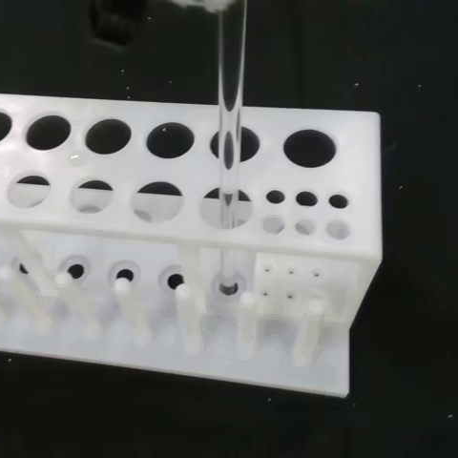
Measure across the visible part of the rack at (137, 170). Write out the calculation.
True size ~ 13.3 cm
Edge pixels: (98, 362), (133, 101)
Size in pixels = sqrt((133 - 98)**2 + (362 - 101)**2) = 263 px
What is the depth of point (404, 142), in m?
0.348
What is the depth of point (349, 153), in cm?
24.3
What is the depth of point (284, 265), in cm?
29.8
